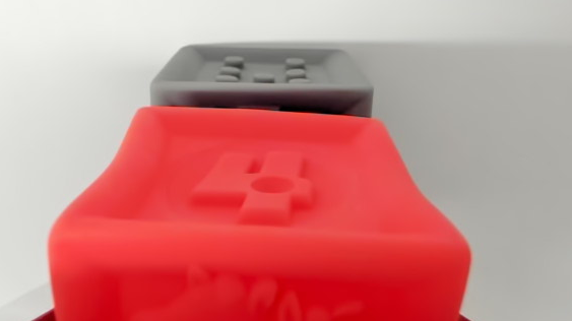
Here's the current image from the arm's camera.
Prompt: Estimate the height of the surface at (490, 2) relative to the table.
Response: 0 mm.

